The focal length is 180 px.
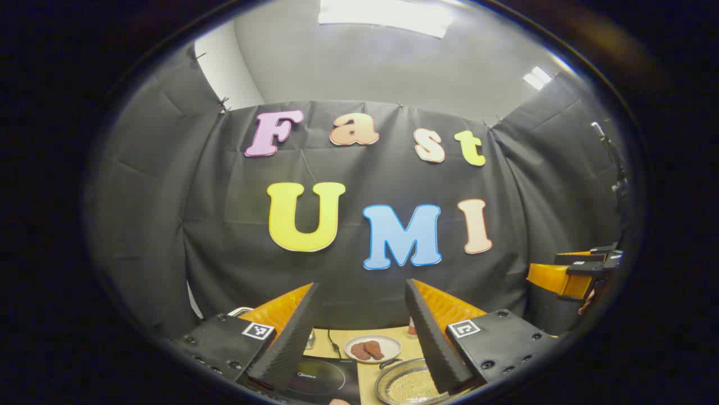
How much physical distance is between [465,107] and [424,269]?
2655 mm

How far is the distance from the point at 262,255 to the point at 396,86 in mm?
2571

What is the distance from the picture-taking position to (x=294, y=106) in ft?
3.13

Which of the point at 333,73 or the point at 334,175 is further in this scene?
the point at 333,73

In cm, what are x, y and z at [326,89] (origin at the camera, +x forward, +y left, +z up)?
(203.8, 47.5, 184.8)

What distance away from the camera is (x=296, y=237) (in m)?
0.68

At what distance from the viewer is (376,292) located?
2.172ft

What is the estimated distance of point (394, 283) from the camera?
0.67 metres

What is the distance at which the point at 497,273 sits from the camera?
0.68 meters

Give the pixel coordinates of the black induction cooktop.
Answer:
(320, 377)

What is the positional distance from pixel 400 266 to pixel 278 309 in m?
0.67

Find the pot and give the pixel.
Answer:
(404, 387)

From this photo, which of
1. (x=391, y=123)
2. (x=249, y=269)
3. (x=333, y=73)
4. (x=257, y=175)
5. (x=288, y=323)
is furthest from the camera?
(x=333, y=73)

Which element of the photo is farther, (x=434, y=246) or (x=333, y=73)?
(x=333, y=73)

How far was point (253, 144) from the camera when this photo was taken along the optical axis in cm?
79.4

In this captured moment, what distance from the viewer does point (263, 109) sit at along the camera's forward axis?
3.013ft

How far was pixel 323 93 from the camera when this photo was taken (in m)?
2.10

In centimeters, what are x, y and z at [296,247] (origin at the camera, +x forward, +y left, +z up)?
(66.9, 25.1, -19.7)

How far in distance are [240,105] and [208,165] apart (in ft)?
5.47
